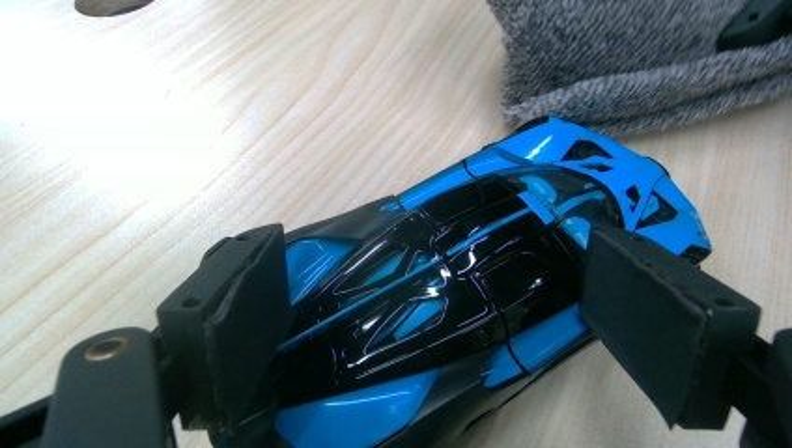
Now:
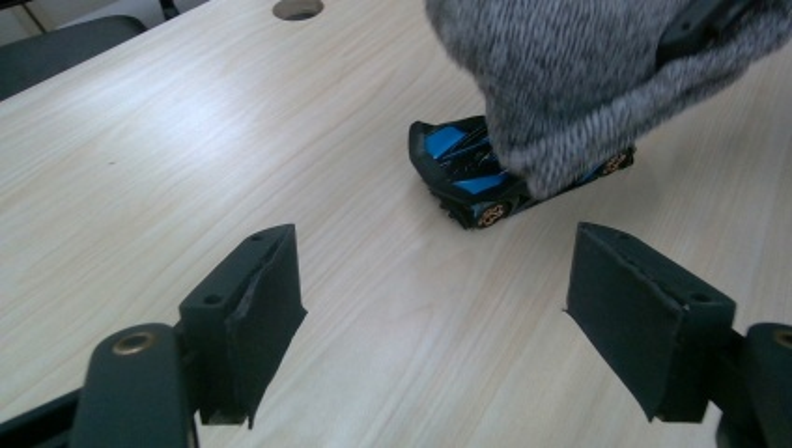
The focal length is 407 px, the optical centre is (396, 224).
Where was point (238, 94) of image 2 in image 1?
out of view
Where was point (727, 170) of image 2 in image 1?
out of view
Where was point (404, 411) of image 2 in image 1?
out of view
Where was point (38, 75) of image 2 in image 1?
out of view
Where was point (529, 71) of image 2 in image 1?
moved
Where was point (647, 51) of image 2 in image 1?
moved
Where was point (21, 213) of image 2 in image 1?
out of view
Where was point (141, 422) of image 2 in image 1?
on the gripper
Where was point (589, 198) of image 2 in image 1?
hidden
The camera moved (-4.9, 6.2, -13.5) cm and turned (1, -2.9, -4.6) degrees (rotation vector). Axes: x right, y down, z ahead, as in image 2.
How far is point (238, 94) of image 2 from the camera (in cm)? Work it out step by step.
In image 1: out of view, so can't triangulate
Depth by eye ≈ 31.0 cm
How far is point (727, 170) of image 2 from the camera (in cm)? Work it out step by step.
In image 1: out of view, so can't triangulate
Depth by eye ≈ 25.9 cm
